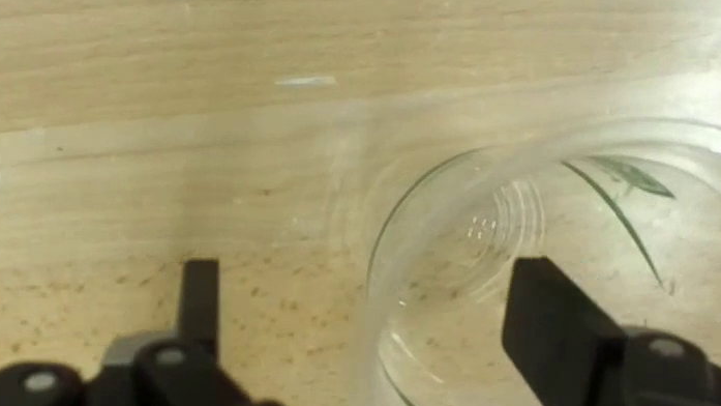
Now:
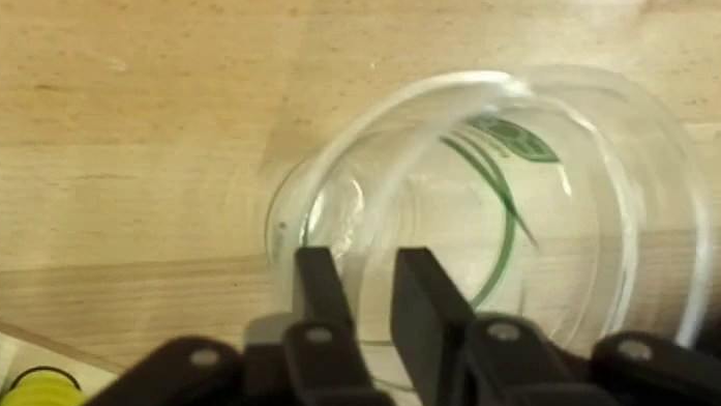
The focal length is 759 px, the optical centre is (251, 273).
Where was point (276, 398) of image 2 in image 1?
on the gripper
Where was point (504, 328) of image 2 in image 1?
on the gripper
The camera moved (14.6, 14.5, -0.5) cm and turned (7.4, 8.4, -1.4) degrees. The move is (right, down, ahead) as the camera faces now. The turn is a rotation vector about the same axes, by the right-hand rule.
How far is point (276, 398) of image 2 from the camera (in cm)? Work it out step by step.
Match in image 1: it moves with the camera, so can't triangulate
Estimated depth ~ 11.7 cm
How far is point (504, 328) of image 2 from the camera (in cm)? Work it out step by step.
Match in image 1: it moves with the camera, so can't triangulate
Estimated depth ~ 12.6 cm
